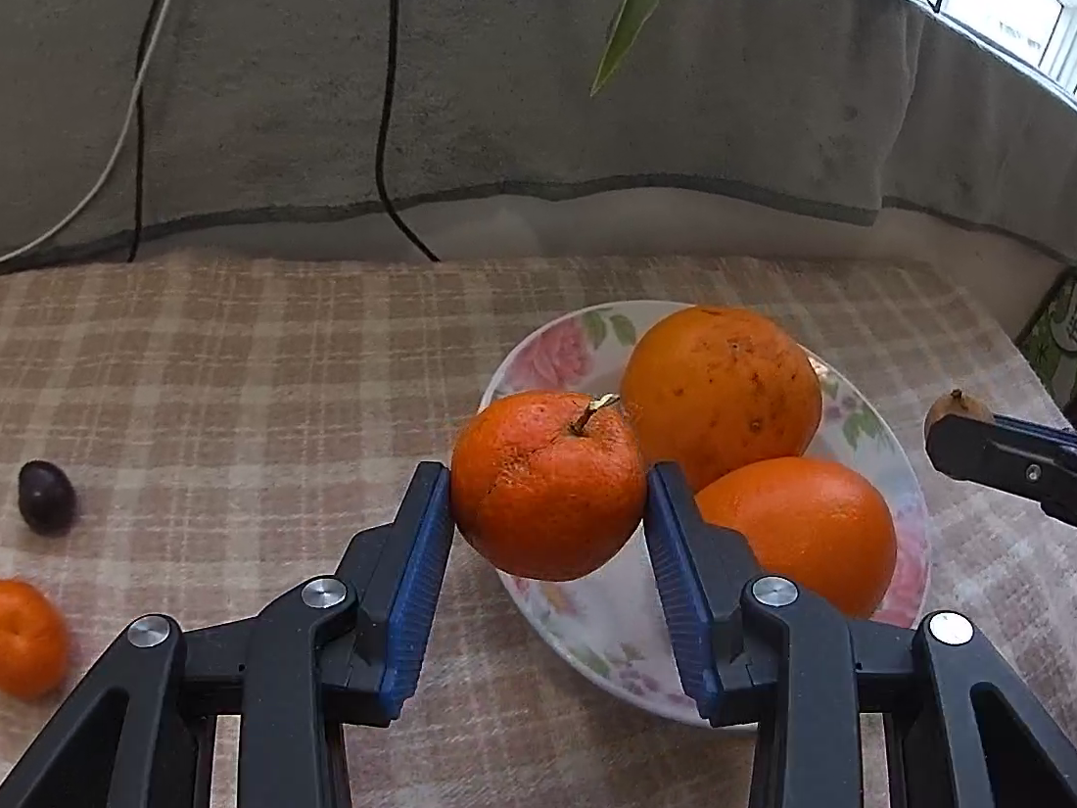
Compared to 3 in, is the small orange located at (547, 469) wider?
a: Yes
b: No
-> b
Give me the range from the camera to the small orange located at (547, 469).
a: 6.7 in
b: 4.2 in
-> b
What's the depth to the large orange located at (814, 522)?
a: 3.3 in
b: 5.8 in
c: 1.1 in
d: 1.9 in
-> b
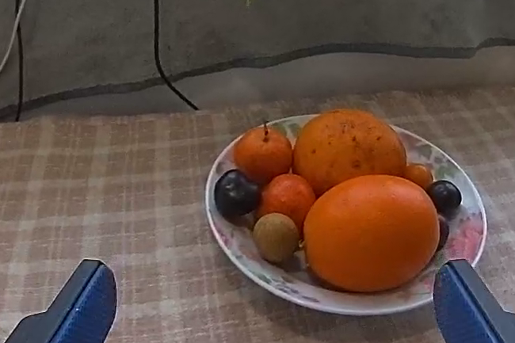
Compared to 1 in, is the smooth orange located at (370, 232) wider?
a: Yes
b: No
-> a
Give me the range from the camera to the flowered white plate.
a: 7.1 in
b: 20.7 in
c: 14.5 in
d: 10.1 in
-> d
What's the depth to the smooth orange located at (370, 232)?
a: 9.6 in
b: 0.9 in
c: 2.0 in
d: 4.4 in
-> a
